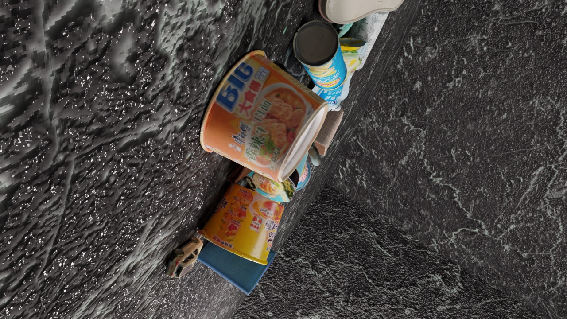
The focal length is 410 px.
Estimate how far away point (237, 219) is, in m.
0.683
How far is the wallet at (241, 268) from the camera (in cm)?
84.1
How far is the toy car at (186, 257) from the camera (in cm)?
68.9
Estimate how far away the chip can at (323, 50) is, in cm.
69.8
